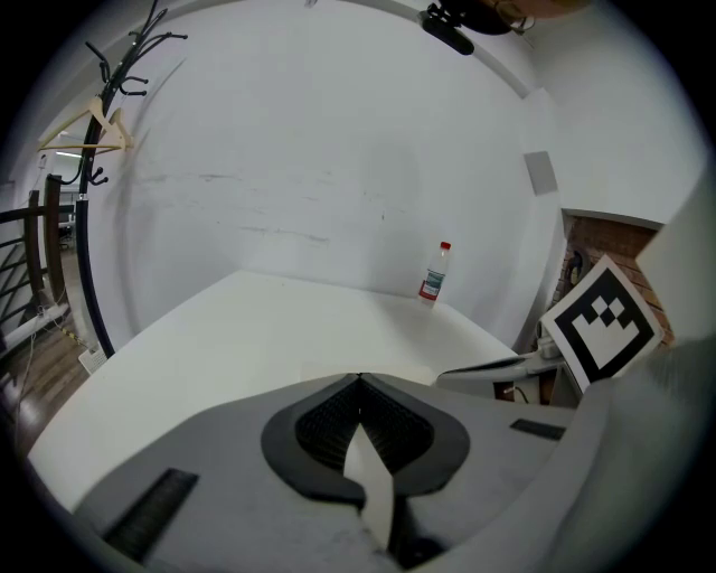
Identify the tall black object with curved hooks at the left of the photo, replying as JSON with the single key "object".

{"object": "coat rack"}

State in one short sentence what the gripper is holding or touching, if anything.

The gripper doesn't appear to be holding anything.

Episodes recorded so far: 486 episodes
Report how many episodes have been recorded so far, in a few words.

486 episodes

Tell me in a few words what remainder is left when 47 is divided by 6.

A remainder of 5

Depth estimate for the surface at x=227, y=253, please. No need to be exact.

47 cm.

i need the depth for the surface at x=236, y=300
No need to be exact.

32 cm.

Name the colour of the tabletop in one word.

White

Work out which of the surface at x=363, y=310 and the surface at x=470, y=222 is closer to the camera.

The surface at x=363, y=310.

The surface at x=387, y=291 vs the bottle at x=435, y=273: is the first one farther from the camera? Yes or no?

Yes.

